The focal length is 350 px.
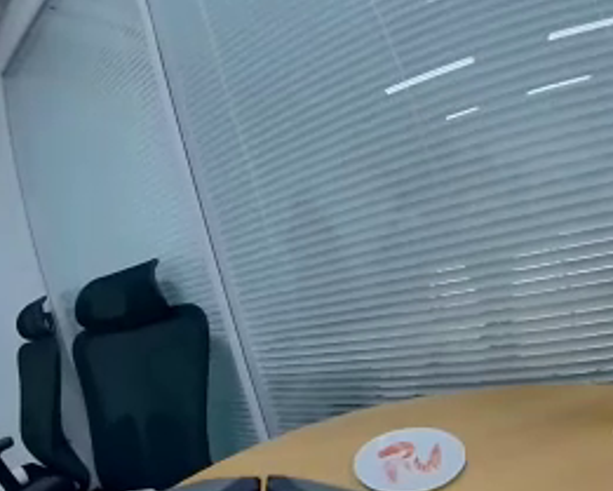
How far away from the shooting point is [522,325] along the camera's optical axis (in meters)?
0.577

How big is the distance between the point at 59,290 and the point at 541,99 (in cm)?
169.2

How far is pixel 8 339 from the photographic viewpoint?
1.264 meters

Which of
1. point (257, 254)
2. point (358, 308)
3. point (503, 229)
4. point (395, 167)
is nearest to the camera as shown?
point (503, 229)

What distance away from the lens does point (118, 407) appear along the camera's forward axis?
0.851m

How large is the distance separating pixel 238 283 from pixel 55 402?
0.920 metres

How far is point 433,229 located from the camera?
2.107 feet

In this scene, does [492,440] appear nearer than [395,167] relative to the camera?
Yes

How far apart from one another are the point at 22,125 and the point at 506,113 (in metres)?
1.823

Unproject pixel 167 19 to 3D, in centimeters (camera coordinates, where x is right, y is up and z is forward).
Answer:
(-35.7, 63.1, 86.8)

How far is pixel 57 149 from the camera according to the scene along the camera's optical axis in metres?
1.183

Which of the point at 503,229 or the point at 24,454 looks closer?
the point at 503,229

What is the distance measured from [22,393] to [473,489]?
173.8 cm

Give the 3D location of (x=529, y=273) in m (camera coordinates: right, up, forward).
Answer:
(0.383, -0.038, 0.568)

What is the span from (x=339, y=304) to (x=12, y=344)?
1550mm

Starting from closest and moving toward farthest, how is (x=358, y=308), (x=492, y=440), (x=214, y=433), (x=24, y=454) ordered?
(x=492, y=440) < (x=358, y=308) < (x=214, y=433) < (x=24, y=454)

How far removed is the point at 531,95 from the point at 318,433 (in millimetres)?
680

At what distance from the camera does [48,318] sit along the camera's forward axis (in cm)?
121.9

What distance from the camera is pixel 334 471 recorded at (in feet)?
1.477

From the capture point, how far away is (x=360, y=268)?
2.357 ft

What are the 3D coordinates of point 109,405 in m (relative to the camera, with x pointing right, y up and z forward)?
(-0.572, -0.455, 0.863)

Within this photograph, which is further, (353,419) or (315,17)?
(315,17)

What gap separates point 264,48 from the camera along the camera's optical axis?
0.757 metres
